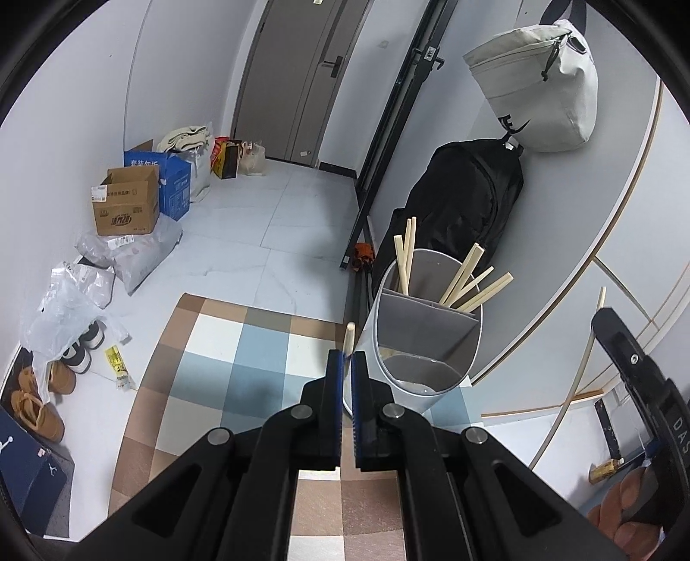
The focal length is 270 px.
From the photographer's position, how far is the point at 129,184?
2.091ft

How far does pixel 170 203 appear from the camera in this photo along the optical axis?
0.966m

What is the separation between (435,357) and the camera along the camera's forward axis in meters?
0.266

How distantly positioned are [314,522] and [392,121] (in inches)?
83.47

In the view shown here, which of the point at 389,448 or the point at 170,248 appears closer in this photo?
the point at 389,448

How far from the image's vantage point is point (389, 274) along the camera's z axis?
0.769 feet

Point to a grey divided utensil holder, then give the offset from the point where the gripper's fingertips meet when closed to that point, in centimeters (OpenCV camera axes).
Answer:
(424,341), offset (8.2, 1.2, 12.8)

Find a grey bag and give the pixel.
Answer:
(543, 82)

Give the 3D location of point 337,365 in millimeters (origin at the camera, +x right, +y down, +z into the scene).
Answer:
(-2, 29, 105)

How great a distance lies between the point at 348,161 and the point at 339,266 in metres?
1.498

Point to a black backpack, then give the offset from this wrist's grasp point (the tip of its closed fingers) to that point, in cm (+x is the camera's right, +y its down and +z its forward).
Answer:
[465, 202], offset (20.3, -18.8, 25.9)

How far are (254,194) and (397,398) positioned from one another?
1586mm

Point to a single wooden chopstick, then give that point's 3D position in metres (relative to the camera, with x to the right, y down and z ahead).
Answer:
(348,336), at (0.002, 0.023, 0.144)

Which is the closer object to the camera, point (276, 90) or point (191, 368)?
point (191, 368)

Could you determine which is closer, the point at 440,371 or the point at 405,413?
the point at 405,413

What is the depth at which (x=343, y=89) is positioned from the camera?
1738 millimetres

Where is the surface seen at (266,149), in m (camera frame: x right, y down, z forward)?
(-0.706, -1.324, 2.103)

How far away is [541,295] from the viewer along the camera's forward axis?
350mm

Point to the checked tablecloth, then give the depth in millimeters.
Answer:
[224,367], 276 millimeters

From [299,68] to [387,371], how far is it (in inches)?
94.88

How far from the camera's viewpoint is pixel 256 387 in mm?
273

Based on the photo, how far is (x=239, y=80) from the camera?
1559 millimetres
